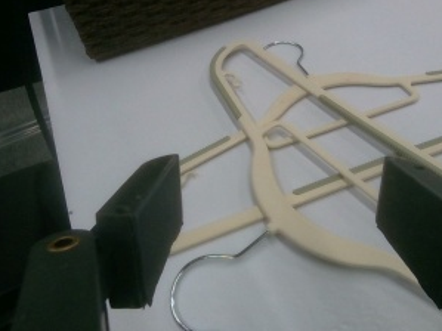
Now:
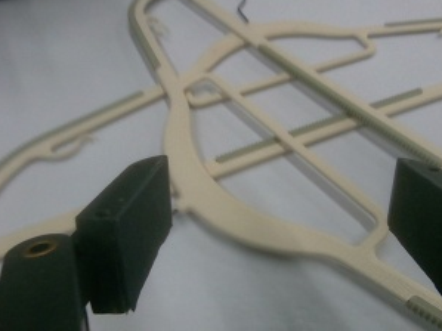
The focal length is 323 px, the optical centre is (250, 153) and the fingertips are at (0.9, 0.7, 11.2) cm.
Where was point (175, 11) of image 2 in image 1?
[246, 66]
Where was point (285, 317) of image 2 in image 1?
[356, 315]
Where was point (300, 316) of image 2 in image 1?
[368, 315]
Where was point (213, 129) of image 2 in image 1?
[288, 167]
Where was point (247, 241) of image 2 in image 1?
[322, 256]
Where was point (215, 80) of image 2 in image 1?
[285, 126]
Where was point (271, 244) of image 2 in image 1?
[343, 259]
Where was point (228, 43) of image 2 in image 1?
[293, 93]
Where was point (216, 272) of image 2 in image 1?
[301, 280]
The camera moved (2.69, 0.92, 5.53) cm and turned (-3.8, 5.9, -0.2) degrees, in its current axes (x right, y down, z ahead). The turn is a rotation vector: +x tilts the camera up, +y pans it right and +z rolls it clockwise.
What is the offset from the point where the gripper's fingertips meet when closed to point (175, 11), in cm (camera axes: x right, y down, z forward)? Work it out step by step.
Match in image 1: (246, 66)
Lens distortion: small
Without the rotation = (246, 66) rotated by (3.8, -5.9, 0.2) degrees = (212, 42)
Shift in x = 212 - 175 = 37 px
Pixels from centre = 212 - 250 = -38 px
Depth = (focal length * move right - pixels from centre * move ahead) / shift = (323 * 2.69 - (-38) * 5.53) / 37 = (868.87 - (-210.14)) / 37 = 1079.01 / 37 = 29.2 cm
Right of the camera: about -6.9 cm
Down from the camera: about -13.0 cm
Offset = (right, down, depth) - fingertips = (-6.9, -13.0, 29.2) - (0.9, 0.7, 11.2) = (-7.8, -13.7, 18.0) cm
Is that point where the fingertips would close? no
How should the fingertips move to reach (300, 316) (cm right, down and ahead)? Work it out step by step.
Match in image 1: (368, 315)
Lens distortion: small
Without the rotation = (368, 315) rotated by (3.8, -5.9, 0.2) degrees = (328, 285)
Shift in y = 285 - 316 = -31 px
Pixels from centre = 285 - 153 = 132 px
Depth = (focal length * move down - pixels from centre * move ahead) / shift = (323 * 0.92 - 132 * 5.53) / (-31) = (297.16 - 729.96) / (-31) = -432.8 / (-31) = 14.0 cm
Right of the camera = (x - centre x) * depth / focal length = (300 - 250) * 14.0 / 323 = 2.2 cm
Down from the camera = (y - centre y) * depth / focal length = (316 - 153) * 14.0 / 323 = 7.1 cm
Offset = (right, down, depth) - fingertips = (2.2, 7.1, 14.0) - (0.9, 0.7, 11.2) = (1.3, 6.4, 2.8) cm
Is that point where the fingertips would close? no
